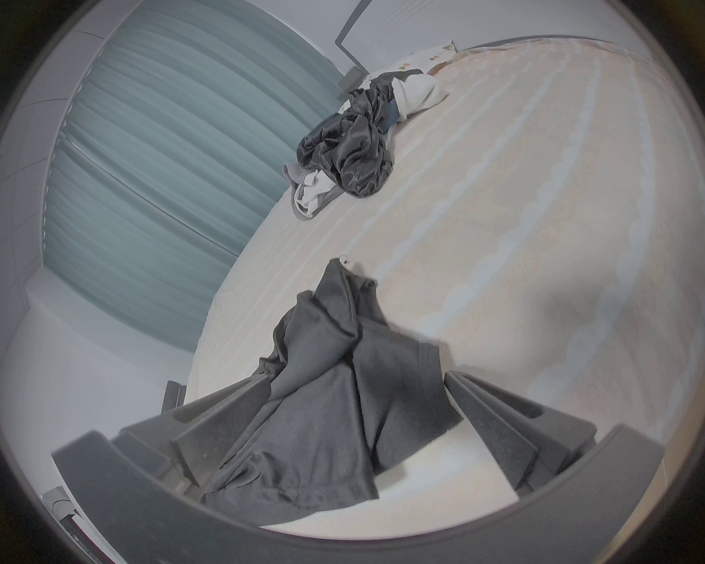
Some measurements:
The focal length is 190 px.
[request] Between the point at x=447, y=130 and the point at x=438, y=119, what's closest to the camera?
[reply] The point at x=447, y=130 is closer to the camera.
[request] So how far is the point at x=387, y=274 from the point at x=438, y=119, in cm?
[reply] Close to 31.3 cm.
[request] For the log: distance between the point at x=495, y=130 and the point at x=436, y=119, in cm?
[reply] Somewhere around 15.2 cm.
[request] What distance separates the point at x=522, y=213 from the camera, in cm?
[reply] Approximately 10.8 cm.
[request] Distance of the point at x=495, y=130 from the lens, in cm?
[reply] Somewhere near 15.5 cm.
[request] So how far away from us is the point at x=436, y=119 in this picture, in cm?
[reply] Around 25.9 cm.
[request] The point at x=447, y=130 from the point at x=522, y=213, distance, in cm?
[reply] ~21.0 cm
